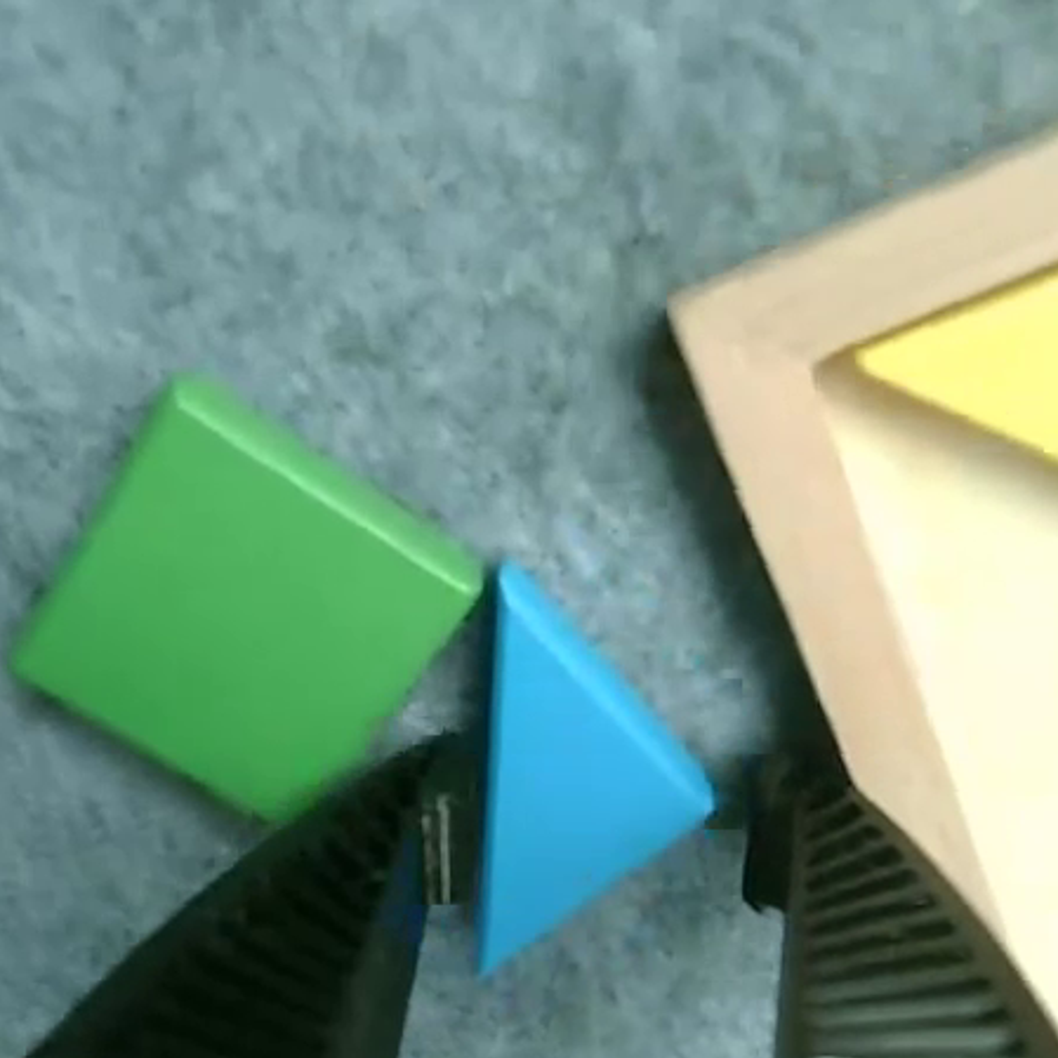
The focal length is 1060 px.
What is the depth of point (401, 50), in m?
0.09
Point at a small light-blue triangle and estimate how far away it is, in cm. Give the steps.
Pixel: (592, 790)
Opposite edges: (491, 767), (705, 778)
Size in pixels = √((705 - 491)² + (778 - 767)²) = 214 px
Actual size ≈ 2.3 cm
Depth = focal length · actual size / size in pixels = 1060 · 2.3 / 214 = 11.4 cm
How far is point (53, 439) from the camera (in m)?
0.11
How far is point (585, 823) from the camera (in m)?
0.11
